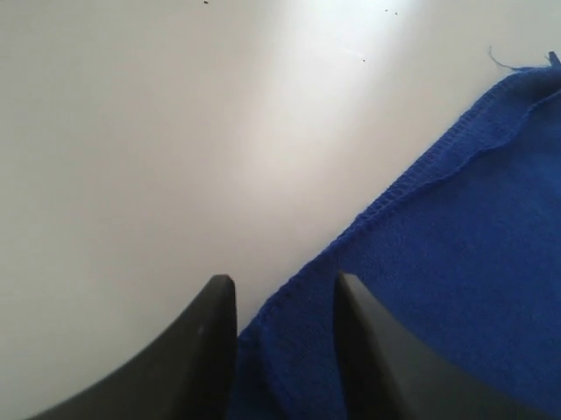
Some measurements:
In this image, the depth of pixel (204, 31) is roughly twenty-four centimetres.
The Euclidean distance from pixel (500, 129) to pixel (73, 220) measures twenty-one centimetres.
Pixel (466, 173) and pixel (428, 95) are six centimetres apart.
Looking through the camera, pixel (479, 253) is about eighteen centimetres away.
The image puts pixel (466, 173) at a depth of twenty-one centimetres.
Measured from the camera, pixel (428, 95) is twenty-five centimetres away.
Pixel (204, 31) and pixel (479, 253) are eighteen centimetres apart.
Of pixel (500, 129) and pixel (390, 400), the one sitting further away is pixel (500, 129).
